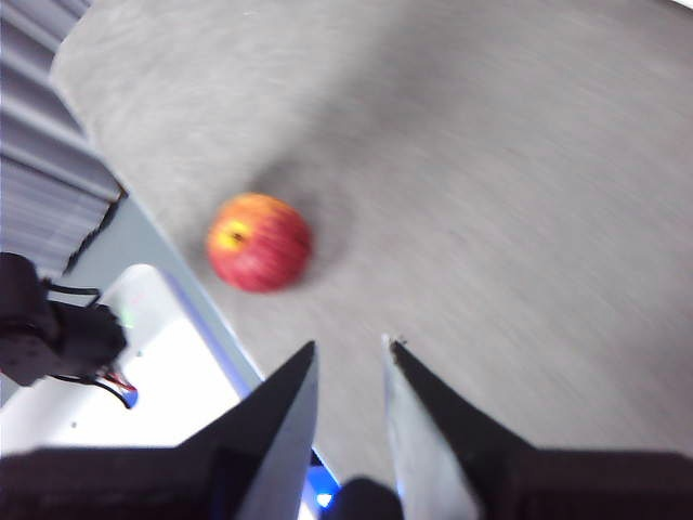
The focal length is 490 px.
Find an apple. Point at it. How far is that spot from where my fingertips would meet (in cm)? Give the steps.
Where the fingertips would meet: at (354, 352), depth ≈ 13.4 cm
Apple: at (258, 238), depth ≈ 33.2 cm
Ahead = object depth − fingertip depth = 33.2 − 13.4 = 19.8 cm
Right of the fingertips ≈ -6.6 cm
Down from the fingertips ≈ -3.9 cm
Total distance = √(ahead² + right² + down²) = √(19.8² + (-6.6)² + (-3.9)²) = 21.2 cm
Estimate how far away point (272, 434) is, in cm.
8.2
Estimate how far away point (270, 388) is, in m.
0.099
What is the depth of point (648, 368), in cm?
28.4
